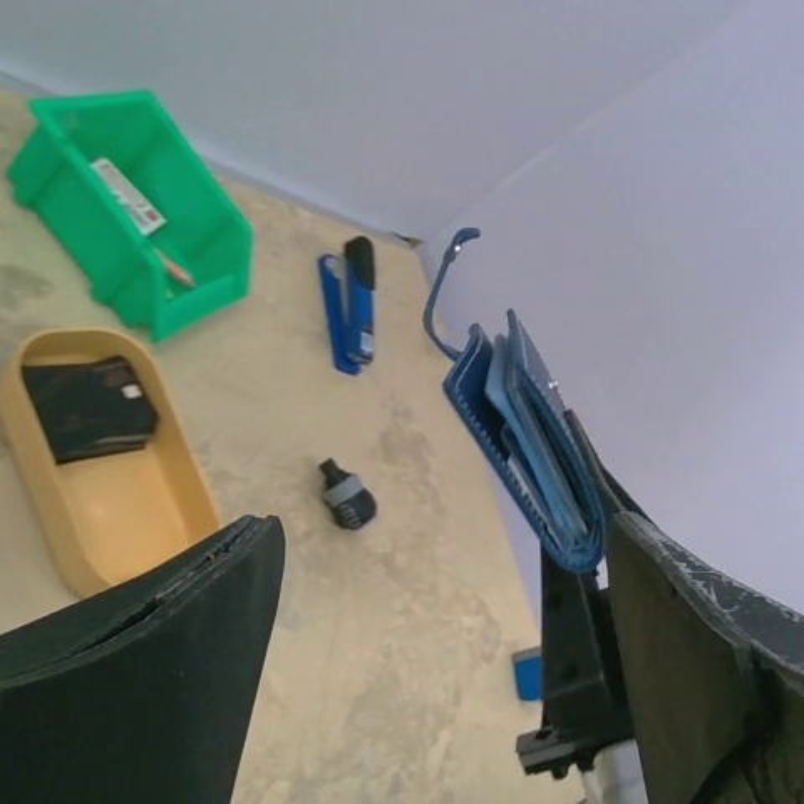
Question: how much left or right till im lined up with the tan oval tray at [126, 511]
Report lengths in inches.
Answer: Roughly 9.5 inches left.

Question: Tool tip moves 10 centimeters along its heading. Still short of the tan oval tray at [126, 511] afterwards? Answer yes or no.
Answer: Yes

